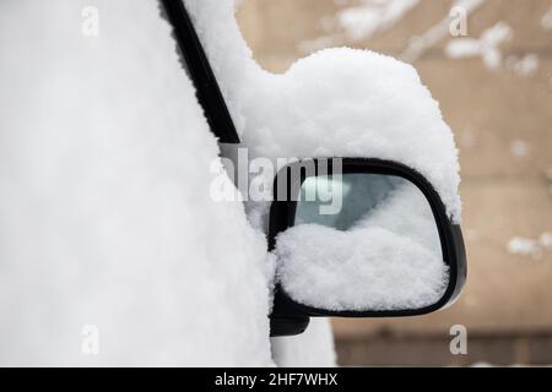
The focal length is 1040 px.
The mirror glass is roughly 190 mm across.
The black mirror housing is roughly 219 mm across.
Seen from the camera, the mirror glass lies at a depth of 1183 mm.
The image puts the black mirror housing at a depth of 1184 mm.
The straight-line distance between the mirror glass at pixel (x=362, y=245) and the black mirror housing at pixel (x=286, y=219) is 91 mm.
